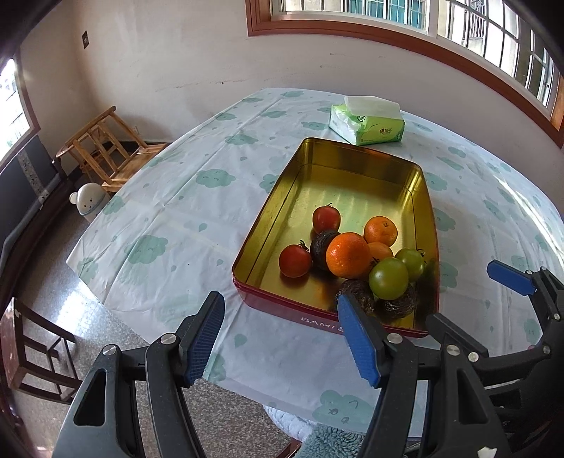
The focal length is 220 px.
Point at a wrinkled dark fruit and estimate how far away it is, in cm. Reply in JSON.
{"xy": [318, 248], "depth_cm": 20.0}
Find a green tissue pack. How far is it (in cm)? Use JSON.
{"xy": [367, 119], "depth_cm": 32.6}
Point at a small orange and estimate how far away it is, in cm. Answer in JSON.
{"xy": [379, 229], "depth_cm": 21.3}
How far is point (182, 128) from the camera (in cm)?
126.6
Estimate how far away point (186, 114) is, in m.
1.152
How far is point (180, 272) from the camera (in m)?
0.222
